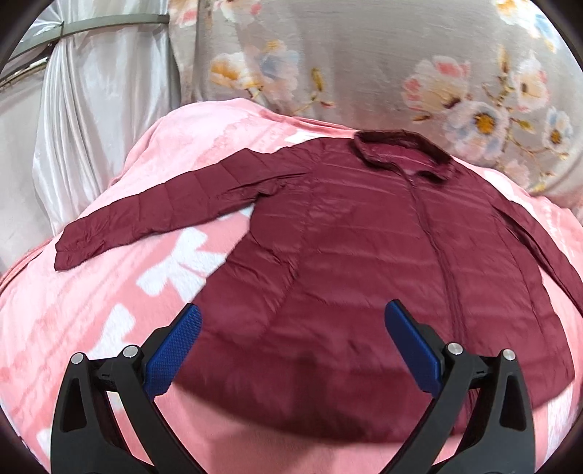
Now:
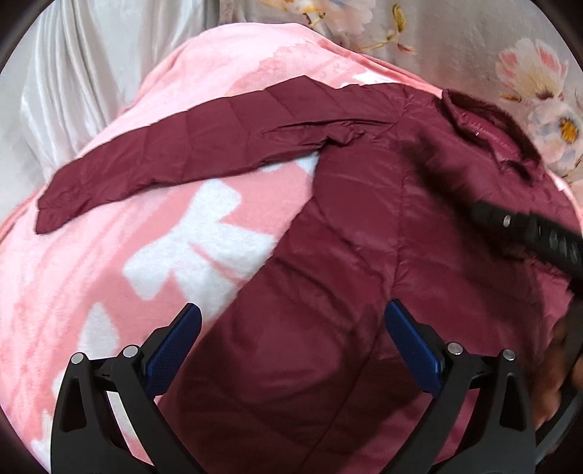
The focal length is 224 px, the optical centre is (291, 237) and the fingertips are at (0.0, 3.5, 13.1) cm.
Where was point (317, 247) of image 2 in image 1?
[249, 254]
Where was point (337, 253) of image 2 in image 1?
[261, 256]
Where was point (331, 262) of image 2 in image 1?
[258, 260]
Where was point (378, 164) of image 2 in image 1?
[292, 203]
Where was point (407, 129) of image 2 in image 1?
[320, 174]
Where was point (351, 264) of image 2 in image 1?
[270, 260]
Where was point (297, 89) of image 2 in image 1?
[240, 160]
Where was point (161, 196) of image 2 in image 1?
[157, 239]
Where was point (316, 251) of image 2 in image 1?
[249, 255]
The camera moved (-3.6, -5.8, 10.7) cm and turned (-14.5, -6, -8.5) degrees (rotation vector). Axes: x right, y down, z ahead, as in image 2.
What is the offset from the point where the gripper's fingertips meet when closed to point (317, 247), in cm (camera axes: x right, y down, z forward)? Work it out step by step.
Same point in image 1: (249, 254)
Lens distortion: small
With the camera's turn undone = (249, 254) rotated by (14.5, 6, 8.5) degrees = (275, 192)
Shift in y = 192 - 247 = -55 px
Pixels from centre = 192 - 237 = -45 px
Depth = (focal length * move down - pixels from centre * move ahead) / shift = (224 * (-5.8) - (-45) * 10.7) / (-55) = (-1299.2 - (-481.5)) / (-55) = -817.7 / (-55) = 14.9 cm
Right of the camera = (x - centre x) * depth / focal length = (317 - 291) * 14.9 / 224 = 1.7 cm
Down from the camera = (y - centre y) * depth / focal length = (247 - 237) * 14.9 / 224 = 0.7 cm
Offset = (right, down, depth) - fingertips = (1.7, 0.7, 14.9) - (0.0, 3.5, 13.1) = (1.7, -2.8, 1.8) cm
Between the fingers? no
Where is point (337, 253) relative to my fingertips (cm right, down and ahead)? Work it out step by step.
Same point in image 1: (261, 256)
Lens distortion: small
With the camera's turn undone = (261, 256) rotated by (14.5, 6, 8.5) degrees = (286, 196)
Shift in y = 196 - 253 = -57 px
Pixels from centre = 196 - 237 = -41 px
Depth = (focal length * move down - pixels from centre * move ahead) / shift = (224 * (-5.8) - (-41) * 10.7) / (-57) = (-1299.2 - (-438.7)) / (-57) = -860.5 / (-57) = 15.1 cm
Right of the camera = (x - centre x) * depth / focal length = (337 - 291) * 15.1 / 224 = 3.1 cm
Down from the camera = (y - centre y) * depth / focal length = (253 - 237) * 15.1 / 224 = 1.1 cm
Offset = (right, down, depth) - fingertips = (3.1, 1.1, 15.1) - (0.0, 3.5, 13.1) = (3.1, -2.4, 2.0) cm
Between the fingers? no
